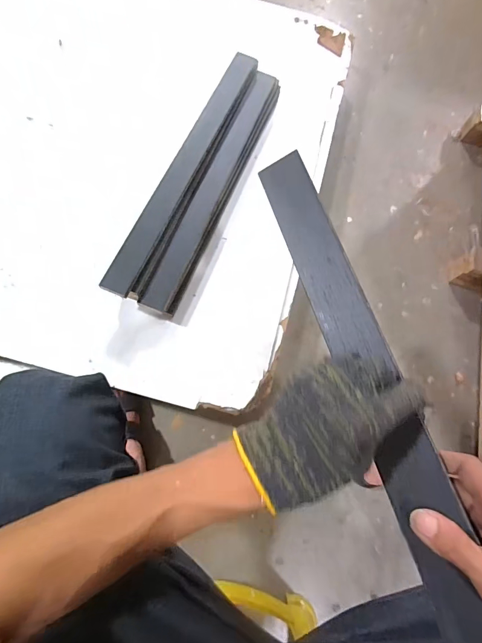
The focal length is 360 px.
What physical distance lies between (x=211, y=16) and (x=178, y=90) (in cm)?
30.0

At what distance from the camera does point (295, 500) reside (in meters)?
0.27

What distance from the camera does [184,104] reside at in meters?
1.01

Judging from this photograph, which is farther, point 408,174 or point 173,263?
point 408,174

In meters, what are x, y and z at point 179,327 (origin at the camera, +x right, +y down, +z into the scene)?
(-0.126, 0.013, 0.744)

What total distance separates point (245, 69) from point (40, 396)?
36.16 inches

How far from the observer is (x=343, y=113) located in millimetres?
1218

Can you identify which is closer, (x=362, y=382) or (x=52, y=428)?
(x=362, y=382)

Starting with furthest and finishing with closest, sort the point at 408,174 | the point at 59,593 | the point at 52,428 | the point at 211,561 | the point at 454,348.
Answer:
the point at 408,174, the point at 454,348, the point at 211,561, the point at 52,428, the point at 59,593

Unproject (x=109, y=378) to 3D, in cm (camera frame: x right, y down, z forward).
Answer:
(-24.8, 10.7, 68.8)

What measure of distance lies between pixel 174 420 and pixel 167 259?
1.130 ft

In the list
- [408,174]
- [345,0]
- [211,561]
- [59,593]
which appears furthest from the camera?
[345,0]

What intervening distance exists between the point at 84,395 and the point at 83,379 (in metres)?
0.02

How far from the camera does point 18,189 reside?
836 millimetres

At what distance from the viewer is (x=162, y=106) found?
39.46 inches

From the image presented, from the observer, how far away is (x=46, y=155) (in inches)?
34.52

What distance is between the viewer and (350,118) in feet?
3.98

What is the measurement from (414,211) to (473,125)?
42.0 cm

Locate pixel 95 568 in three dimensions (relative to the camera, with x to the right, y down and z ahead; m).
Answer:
(-0.100, 0.169, 0.250)

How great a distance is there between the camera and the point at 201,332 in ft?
2.51

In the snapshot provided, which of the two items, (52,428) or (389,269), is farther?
(389,269)

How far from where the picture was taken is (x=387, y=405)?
257 mm

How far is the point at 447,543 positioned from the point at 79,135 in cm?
105.3
